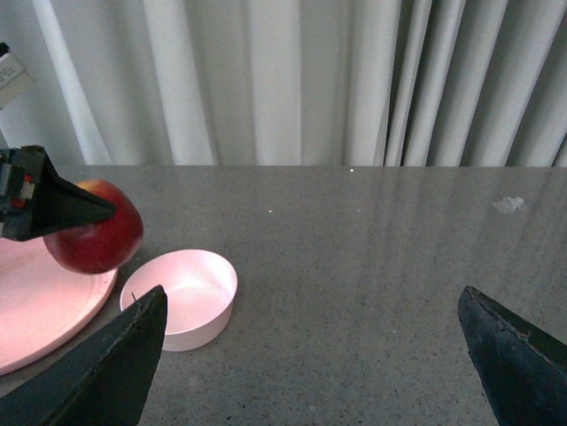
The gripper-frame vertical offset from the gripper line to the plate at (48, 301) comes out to 22.1 cm down.
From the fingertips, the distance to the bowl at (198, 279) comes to 35.4 cm.
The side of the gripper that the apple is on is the left.
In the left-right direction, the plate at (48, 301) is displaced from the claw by 28.5 cm left.
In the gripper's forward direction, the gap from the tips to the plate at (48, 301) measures 22.8 cm.
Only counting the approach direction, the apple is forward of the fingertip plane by 16.8 cm.
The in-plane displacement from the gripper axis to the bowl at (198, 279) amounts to 11.4 cm left and 21.2 cm down.
